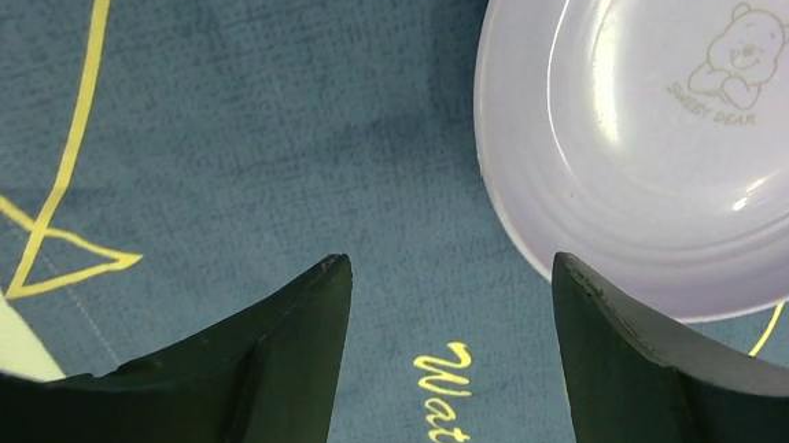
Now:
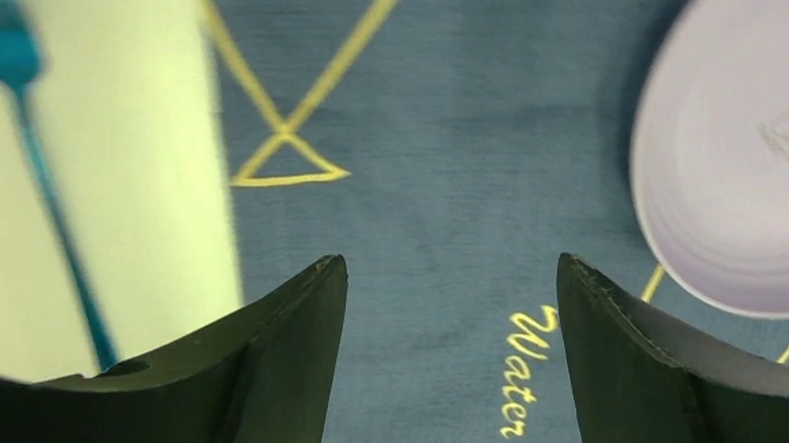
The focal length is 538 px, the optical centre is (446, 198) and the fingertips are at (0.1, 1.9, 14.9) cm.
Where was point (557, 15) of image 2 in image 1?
[336, 4]
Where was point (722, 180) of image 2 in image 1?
[633, 163]
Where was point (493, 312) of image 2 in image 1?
[389, 360]
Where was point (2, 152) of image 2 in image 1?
out of view
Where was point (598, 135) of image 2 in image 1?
[448, 146]
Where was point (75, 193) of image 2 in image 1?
out of view
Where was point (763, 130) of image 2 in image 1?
[677, 91]
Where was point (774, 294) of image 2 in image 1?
[725, 289]
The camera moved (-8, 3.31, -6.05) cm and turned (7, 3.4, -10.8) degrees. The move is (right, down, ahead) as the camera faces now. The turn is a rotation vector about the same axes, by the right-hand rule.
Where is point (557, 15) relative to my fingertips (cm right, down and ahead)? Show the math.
In image 1: (336, 4)
Lens distortion: small
Corrected for the turn = (336, 4) rotated by (-7, -3.4, 10.8) degrees = (339, 54)
Shift in x = 339 - 557 = -218 px
Pixels from centre = 339 - 446 = -107 px
Depth = (focal length × move right - pixels from centre × move ahead) / shift = (538 × (-8) - (-107) × (-6.05)) / (-218) = (-4304 - 647.35) / (-218) = -4951.35 / (-218) = 22.7 cm
Right of the camera = (x - centre x) × depth / focal length = (557 - 446) × 22.7 / 538 = 4.7 cm
Down from the camera = (y - centre y) × depth / focal length = (15 - 198) × 22.7 / 538 = -7.7 cm
Offset = (right, down, depth) - fingertips = (4.7, -7.7, 22.7) - (0.1, 1.9, 14.9) = (4.6, -9.6, 7.8) cm
Between the fingers? no
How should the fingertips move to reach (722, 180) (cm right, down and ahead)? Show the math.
In image 1: (633, 163)
Lens distortion: small
Corrected for the turn = (633, 163) rotated by (-7, -3.4, 10.8) degrees = (596, 261)
Shift in x = 596 - 722 = -126 px
Pixels from centre = 596 - 446 = 150 px
Depth = (focal length × move right - pixels from centre × move ahead) / shift = (538 × (-8) - 150 × (-6.05)) / (-126) = (-4304 - (-907.5)) / (-126) = -3396.5 / (-126) = 27.0 cm
Right of the camera ≈ 14.1 cm
Down from the camera ≈ -0.9 cm
Offset = (right, down, depth) - fingertips = (14.1, -0.9, 27.0) - (0.1, 1.9, 14.9) = (14.0, -2.8, 12.1) cm
Between the fingers? no
